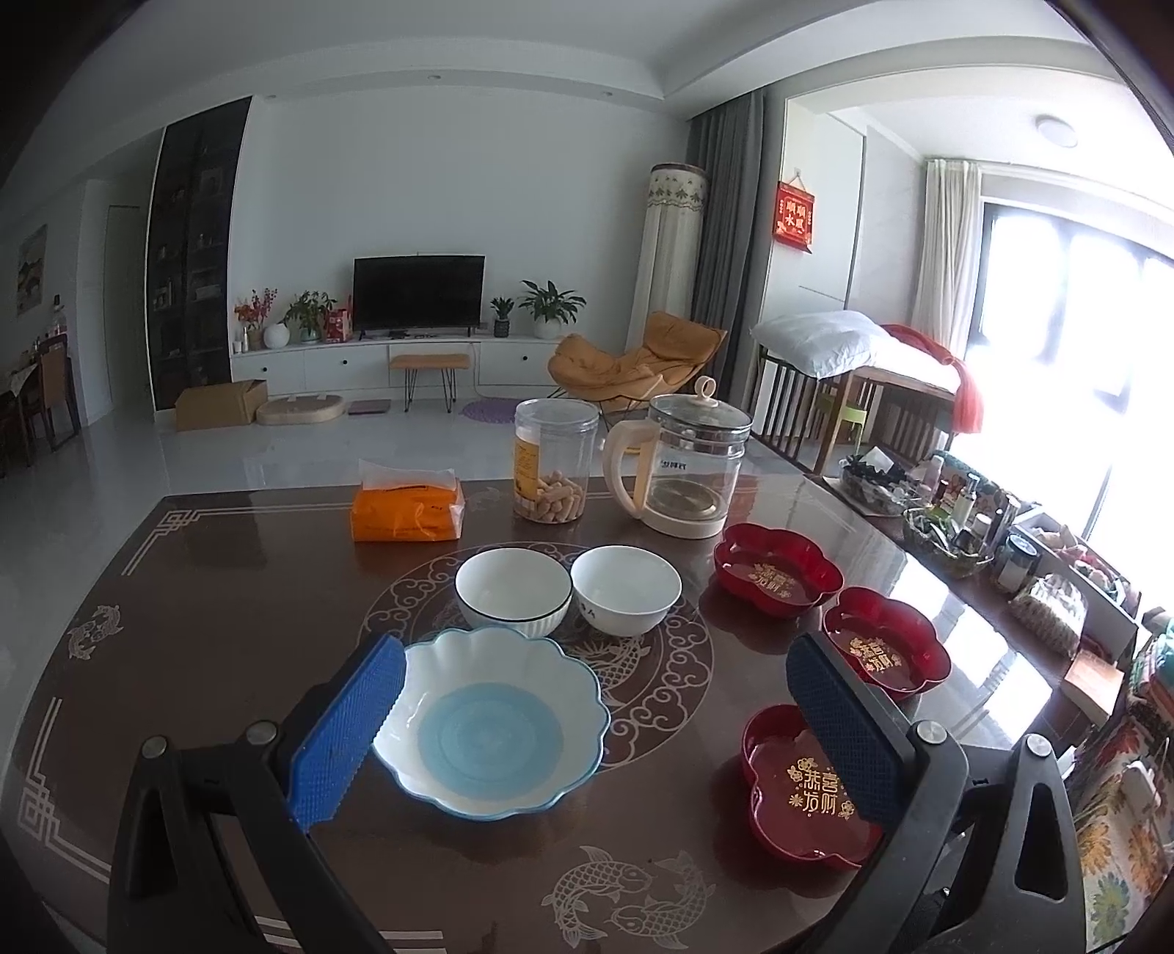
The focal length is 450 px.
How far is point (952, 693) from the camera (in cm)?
38.4
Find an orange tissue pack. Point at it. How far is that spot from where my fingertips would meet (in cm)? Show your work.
Where the fingertips would meet: pixel (593, 622), depth: about 13.1 cm
Orange tissue pack: pixel (397, 505), depth: about 53.9 cm
Forward = object depth - fingertip depth = 53.9 - 13.1 = 40.8 cm
Right of the fingertips: about -25.1 cm
Down from the fingertips: about -3.4 cm
Total distance = sqrt(forward^2 + right^2 + down^2) = sqrt(40.8^2 + (-25.1)^2 + (-3.4)^2) = 48.0 cm
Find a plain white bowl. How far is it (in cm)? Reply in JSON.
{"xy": [625, 588], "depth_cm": 49.0}
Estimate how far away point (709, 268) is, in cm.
254.6
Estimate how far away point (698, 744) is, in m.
0.344
